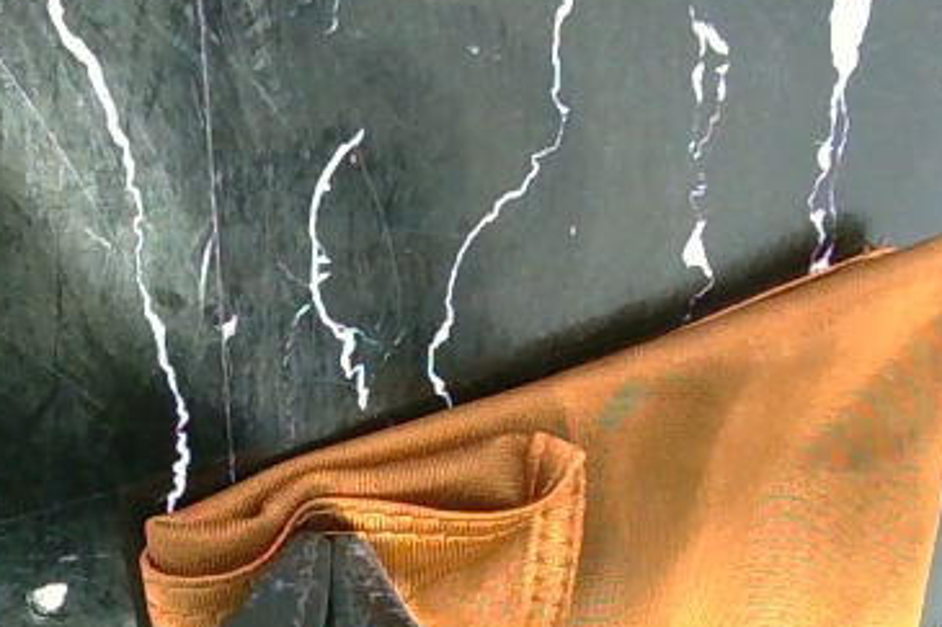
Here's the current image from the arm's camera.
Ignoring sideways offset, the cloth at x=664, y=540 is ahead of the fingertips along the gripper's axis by 24 millimeters.
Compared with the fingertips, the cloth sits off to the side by 62 millimeters to the right.
